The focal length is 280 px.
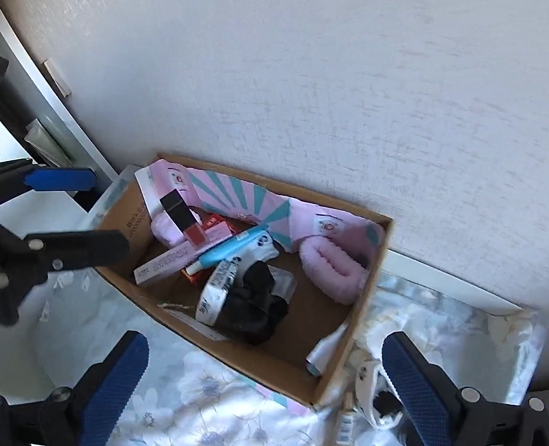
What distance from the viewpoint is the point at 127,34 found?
19.4cm

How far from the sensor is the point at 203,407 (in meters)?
0.247

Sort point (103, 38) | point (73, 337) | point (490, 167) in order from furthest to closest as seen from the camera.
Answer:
point (73, 337) > point (103, 38) > point (490, 167)

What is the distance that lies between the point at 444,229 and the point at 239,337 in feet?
0.742

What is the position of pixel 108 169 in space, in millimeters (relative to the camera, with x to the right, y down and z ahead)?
(-290, -101, 428)

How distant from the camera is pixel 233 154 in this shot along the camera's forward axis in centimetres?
28.8

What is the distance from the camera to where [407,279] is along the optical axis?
0.284 m

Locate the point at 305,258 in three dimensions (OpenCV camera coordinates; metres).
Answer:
(0.032, 0.036, 0.285)

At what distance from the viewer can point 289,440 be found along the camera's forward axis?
21.7cm

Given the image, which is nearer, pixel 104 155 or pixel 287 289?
pixel 287 289

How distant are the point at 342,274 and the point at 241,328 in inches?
4.26

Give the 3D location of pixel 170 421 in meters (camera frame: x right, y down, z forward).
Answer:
(-0.116, 0.220, 0.240)

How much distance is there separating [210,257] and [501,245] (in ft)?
0.947

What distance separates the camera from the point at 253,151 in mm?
272

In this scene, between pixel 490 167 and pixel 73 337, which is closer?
pixel 490 167

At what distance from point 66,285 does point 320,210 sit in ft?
1.442

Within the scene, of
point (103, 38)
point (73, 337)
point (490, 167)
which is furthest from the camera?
point (73, 337)

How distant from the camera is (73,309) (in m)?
0.354

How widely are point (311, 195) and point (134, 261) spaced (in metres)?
0.264

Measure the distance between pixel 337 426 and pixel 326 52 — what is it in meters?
0.313

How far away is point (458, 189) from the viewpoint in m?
0.177

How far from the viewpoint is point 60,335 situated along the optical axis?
0.331m

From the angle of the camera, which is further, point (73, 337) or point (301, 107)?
point (73, 337)
